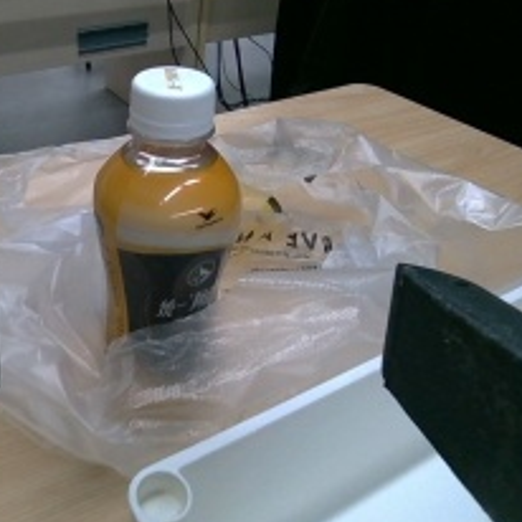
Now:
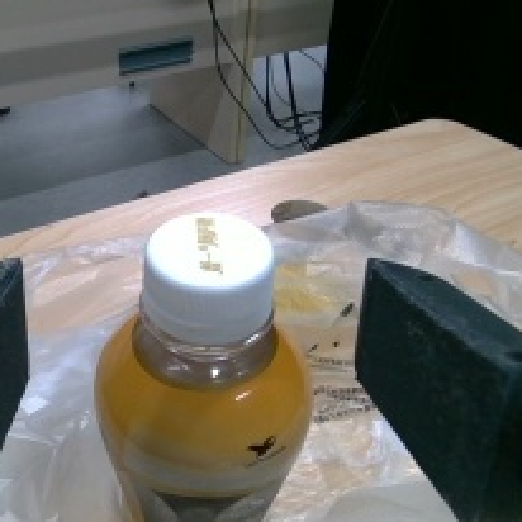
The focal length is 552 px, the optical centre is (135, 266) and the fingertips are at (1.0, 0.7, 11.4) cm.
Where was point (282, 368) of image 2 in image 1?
[220, 171]
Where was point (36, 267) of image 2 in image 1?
[27, 163]
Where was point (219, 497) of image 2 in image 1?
[179, 254]
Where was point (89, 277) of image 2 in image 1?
[73, 176]
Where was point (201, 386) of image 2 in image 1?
[167, 172]
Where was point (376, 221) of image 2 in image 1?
[298, 132]
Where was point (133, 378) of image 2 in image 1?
[122, 176]
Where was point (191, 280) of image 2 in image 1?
[163, 92]
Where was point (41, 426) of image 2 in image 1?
[48, 245]
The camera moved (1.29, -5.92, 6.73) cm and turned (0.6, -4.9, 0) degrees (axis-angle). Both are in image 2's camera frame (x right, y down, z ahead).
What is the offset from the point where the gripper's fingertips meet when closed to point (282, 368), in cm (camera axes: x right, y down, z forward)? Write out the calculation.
Match in image 1: (220, 171)
Lens distortion: small
Corrected for the turn = (220, 171) rotated by (-0.6, 4.9, 0) degrees = (269, 175)
Disparity in y = 175 - 368 = -193 px
Pixels from centre = 175 - 266 = -91 px
Depth = (focal length * move down - pixels from centre * move ahead) / disparity = (552 * (-5.92) - (-91) * 6.73) / (-193) = (-3267.84 - (-612.43)) / (-193) = -2655.41 / (-193) = 13.8 cm
Right of the camera = (x - centre x) * depth / focal length = (282 - 135) * 13.8 / 552 = 3.7 cm
Down from the camera = (y - centre y) * depth / focal length = (368 - 266) * 13.8 / 552 = 2.6 cm
From the fingertips = (right, down, depth) - fingertips = (3.7, 2.6, 13.8) - (1.0, 0.7, 11.4) = (2.7, 1.9, 2.4) cm
Would the fingertips close on that exact spot? no
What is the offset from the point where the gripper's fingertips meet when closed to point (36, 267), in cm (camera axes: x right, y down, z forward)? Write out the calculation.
Match in image 1: (27, 163)
Lens distortion: small
Corrected for the turn = (27, 163) rotated by (-0.6, 4.9, 0) degrees = (75, 170)
Disparity in y = 170 - 267 = -97 px
Pixels from centre = 170 - 266 = -96 px
Depth = (focal length * move down - pixels from centre * move ahead) / disparity = (552 * (-5.92) - (-96) * 6.73) / (-97) = (-3267.84 - (-646.08)) / (-97) = -2621.76 / (-97) = 27.0 cm
Right of the camera = (x - centre x) * depth / focal length = (36 - 135) * 27.0 / 552 = -4.8 cm
Down from the camera = (y - centre y) * depth / focal length = (267 - 266) * 27.0 / 552 = 0.0 cm
From the fingertips = (right, down, depth) - fingertips = (-4.8, 0.0, 27.0) - (1.0, 0.7, 11.4) = (-5.8, -0.7, 15.6) cm
Would the fingertips close on that exact spot? no
